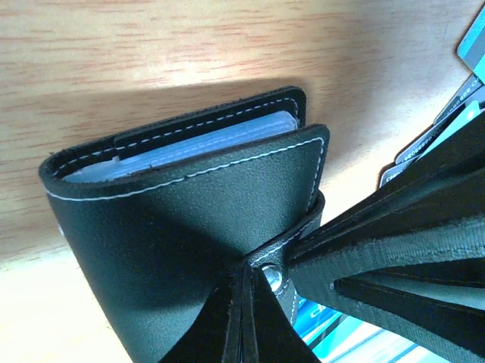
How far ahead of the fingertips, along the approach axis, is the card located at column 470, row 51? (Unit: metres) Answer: 0.064
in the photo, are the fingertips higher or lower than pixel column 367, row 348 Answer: higher
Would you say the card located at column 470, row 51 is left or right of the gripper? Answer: right
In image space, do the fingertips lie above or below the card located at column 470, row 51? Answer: below
